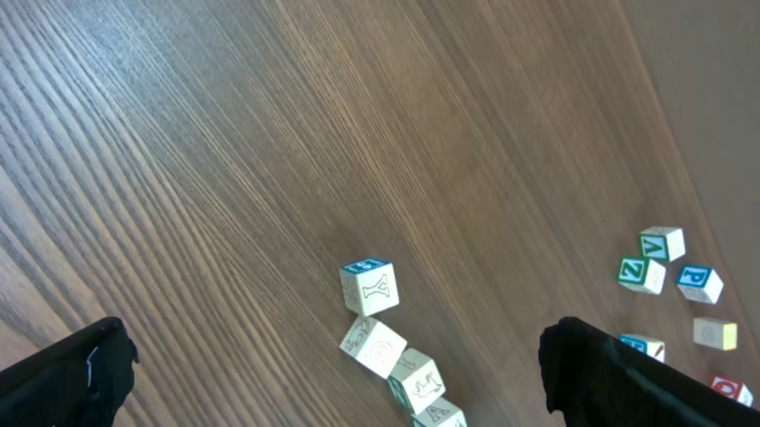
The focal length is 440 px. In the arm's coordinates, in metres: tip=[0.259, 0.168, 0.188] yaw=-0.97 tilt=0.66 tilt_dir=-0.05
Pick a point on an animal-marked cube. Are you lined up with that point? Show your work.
Animal-marked cube: at (371, 293)
Going straight down, the gripper lands at: (206, 251)
Error right in the picture: about 0.106 m
Error up in the picture: about -0.029 m
Picture right, in the arm's axes = (cos(yaw), sin(yaw)) = (cos(-0.97), sin(-0.97)) = (0.565, -0.825)
Picture up, in the arm's axes = (-sin(yaw), cos(yaw)) = (0.825, 0.565)
Move = error right * picture right + error up * picture up = 0.106 * (0.565, -0.825) + (-0.029) * (0.825, 0.565) = (0.036, -0.104) m
Target = tip + move = (0.259, 0.168) + (0.036, -0.104) = (0.295, 0.064) m
Length of the move = sqrt(0.036^2 + (-0.104)^2) = 0.110 m
Lined up (within 0.02 m)? 0.110 >= 0.02, so no
